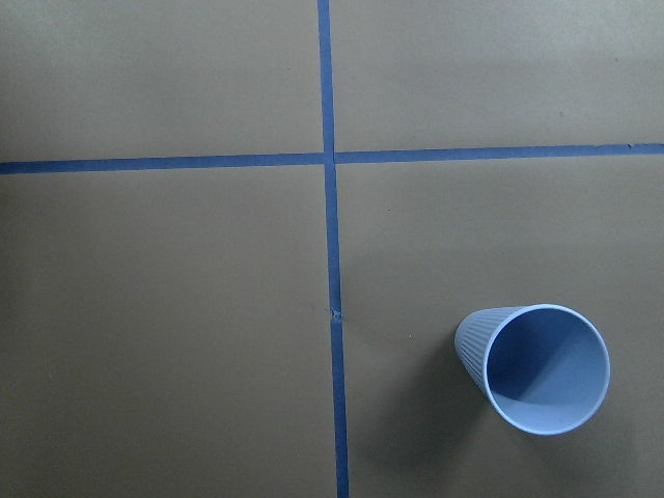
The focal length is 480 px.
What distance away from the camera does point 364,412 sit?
40.2 centimetres

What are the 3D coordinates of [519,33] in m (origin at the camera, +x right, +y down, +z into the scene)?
(0.163, -0.191, 0.421)

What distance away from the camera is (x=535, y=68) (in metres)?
0.42

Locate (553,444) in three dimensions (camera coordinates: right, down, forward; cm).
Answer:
(18.8, 16.4, 40.9)

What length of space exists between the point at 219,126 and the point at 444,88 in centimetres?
19.5

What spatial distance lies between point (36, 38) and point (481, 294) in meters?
0.43

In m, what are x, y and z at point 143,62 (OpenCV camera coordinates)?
(-0.158, -0.159, 0.405)

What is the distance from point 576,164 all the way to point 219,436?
0.38 meters

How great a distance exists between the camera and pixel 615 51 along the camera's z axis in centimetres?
42.5

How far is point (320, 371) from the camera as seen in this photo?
0.40 metres

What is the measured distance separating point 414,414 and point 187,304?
210 millimetres

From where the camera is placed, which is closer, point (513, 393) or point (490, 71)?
point (513, 393)

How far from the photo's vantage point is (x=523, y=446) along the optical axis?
0.41m

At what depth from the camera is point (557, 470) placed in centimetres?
40.8

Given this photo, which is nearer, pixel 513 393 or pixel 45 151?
pixel 513 393

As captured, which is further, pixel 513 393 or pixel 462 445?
pixel 462 445

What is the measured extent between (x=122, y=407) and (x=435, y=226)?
0.30 m

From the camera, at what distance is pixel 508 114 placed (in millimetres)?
418

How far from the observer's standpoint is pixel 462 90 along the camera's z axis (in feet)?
1.37

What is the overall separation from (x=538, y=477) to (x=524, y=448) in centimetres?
2.8

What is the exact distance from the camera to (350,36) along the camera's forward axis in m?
0.41
